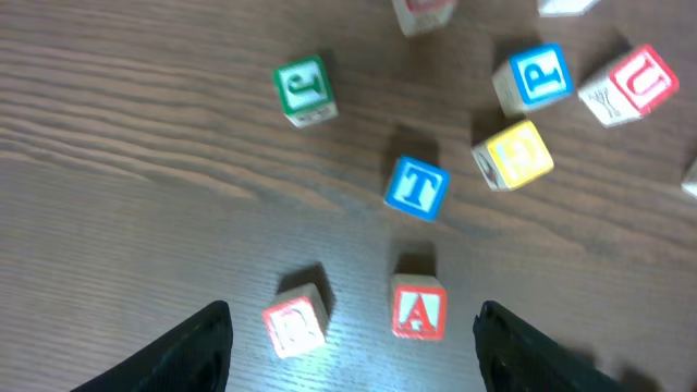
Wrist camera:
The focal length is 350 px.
Prompt: Range to the spot at pixel (x=44, y=317)?
Response: 9.6 inches

Prompt: i need the depth for the spot at pixel (x=462, y=107)
Response: 9.2 inches

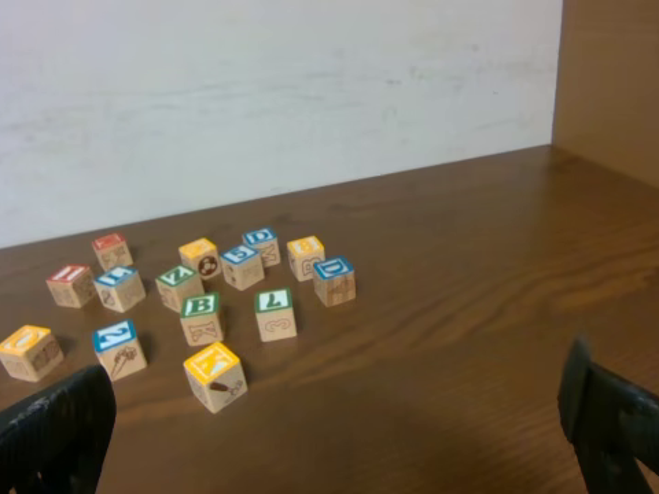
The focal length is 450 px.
Prompt: Range to the spot at pixel (x=512, y=66)?
Response: 25.8 inches

Prompt: i need the depth for the spot at pixel (x=291, y=65)
Response: 22.1 inches

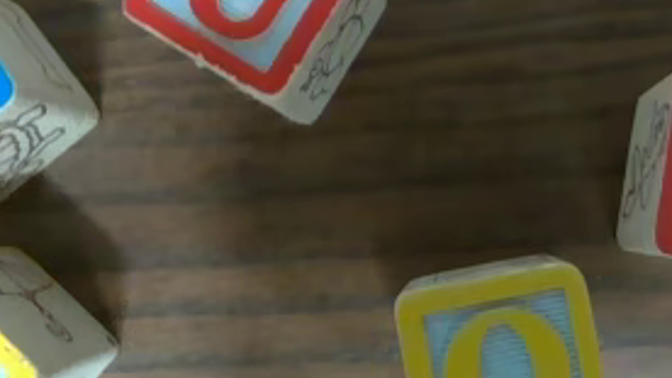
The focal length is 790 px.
Prompt: Range to the spot at pixel (x=303, y=286)?
Response: 6.1 inches

Prompt: i need the depth for the spot at pixel (x=271, y=130)
Response: 6.2 inches

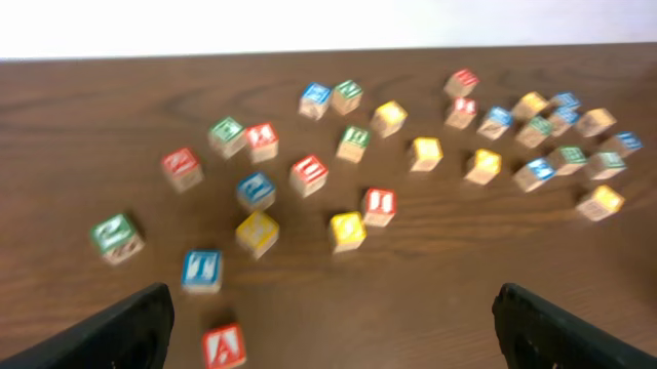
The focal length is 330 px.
Prompt: Range to the spot at pixel (x=534, y=162)?
Response: 17.2 inches

Prompt: i need the depth for the spot at pixel (x=87, y=292)
Response: 11.9 inches

